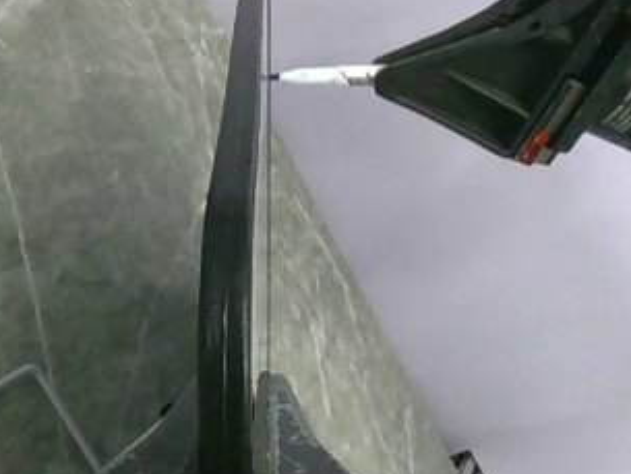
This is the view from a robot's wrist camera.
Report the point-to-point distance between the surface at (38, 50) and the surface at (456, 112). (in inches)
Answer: 10.3 inches.
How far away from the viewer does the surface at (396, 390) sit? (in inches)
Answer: 29.3 inches.
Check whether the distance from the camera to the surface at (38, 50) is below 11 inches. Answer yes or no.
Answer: No.
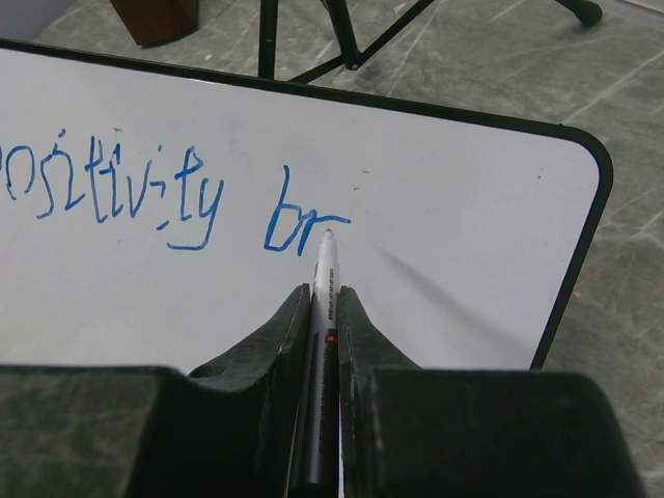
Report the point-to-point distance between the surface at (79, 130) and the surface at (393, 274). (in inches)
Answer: 8.4 inches.
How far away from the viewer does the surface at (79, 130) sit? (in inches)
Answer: 10.0 inches.
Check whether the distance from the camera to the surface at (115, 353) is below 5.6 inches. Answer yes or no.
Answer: No.
